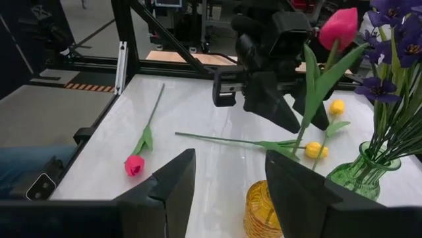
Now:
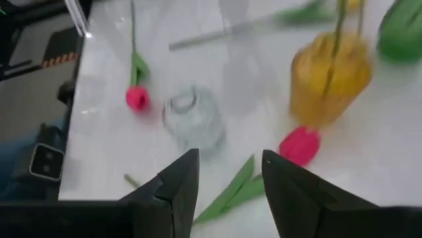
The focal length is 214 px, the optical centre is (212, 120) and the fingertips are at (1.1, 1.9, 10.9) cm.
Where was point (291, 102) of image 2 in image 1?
[244, 219]
